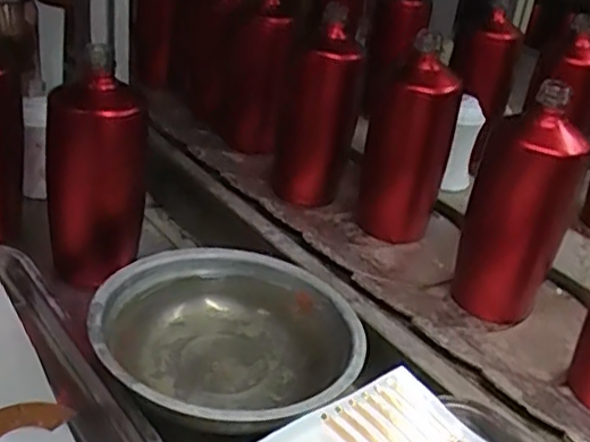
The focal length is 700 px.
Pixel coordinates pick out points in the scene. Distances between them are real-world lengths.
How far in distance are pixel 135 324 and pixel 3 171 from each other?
0.973 ft

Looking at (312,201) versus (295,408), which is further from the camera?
(312,201)

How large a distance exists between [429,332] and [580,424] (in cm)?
13.4

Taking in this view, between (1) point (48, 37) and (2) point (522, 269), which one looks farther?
(1) point (48, 37)

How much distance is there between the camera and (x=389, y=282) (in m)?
0.660

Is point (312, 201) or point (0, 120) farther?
point (312, 201)

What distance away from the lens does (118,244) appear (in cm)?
64.6

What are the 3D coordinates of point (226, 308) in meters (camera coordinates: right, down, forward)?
(-0.058, 0.074, 0.590)

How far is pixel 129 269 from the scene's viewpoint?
1.898 ft

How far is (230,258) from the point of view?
614mm

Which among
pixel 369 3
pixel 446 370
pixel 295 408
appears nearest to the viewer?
pixel 295 408

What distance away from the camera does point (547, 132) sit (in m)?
0.567

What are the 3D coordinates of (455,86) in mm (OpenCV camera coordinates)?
(153, -128, 671)

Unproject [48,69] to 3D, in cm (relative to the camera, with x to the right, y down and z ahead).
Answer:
(-27.3, -16.7, 77.5)

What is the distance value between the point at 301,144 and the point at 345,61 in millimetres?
101

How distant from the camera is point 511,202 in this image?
1.955 feet

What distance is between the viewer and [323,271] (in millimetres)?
646

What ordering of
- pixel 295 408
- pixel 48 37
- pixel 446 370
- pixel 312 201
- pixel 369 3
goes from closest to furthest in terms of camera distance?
pixel 295 408 < pixel 446 370 < pixel 48 37 < pixel 312 201 < pixel 369 3

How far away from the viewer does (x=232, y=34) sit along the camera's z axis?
2.971 ft

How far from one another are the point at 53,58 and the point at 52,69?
17mm

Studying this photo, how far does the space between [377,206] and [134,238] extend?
247 millimetres

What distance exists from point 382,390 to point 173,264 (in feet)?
0.727

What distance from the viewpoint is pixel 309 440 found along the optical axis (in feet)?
1.389
